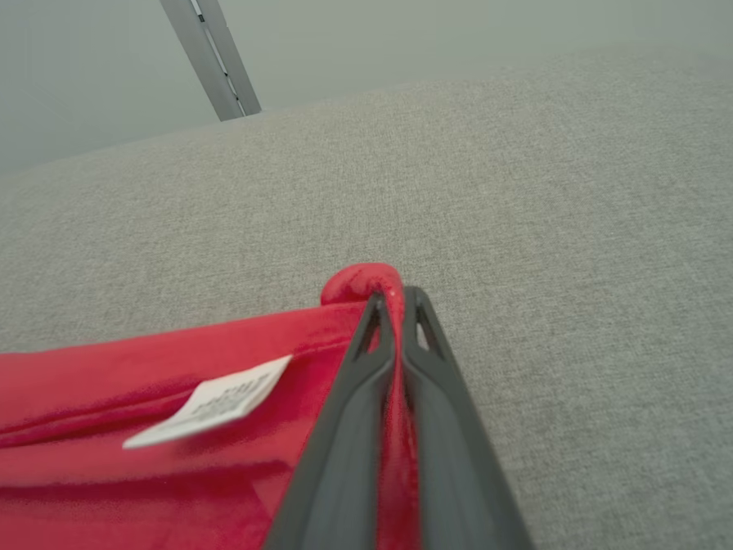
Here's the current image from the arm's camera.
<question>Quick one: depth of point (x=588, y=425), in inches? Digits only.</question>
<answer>5.0</answer>
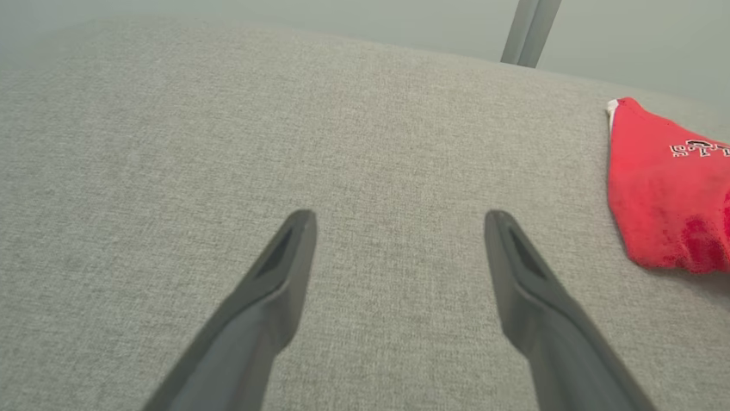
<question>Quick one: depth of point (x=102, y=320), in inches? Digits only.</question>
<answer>6.7</answer>
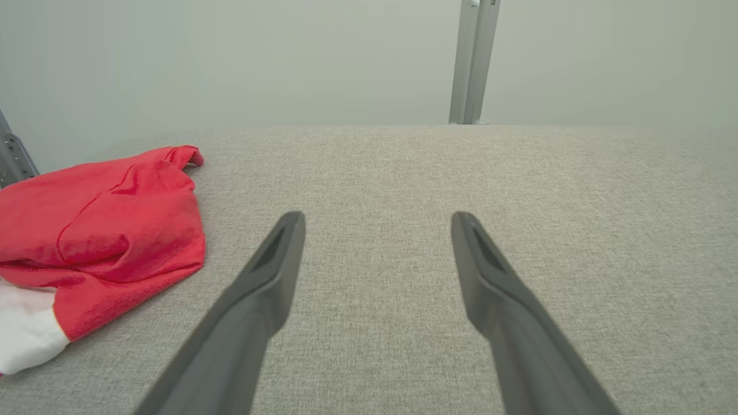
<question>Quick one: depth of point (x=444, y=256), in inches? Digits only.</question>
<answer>9.9</answer>
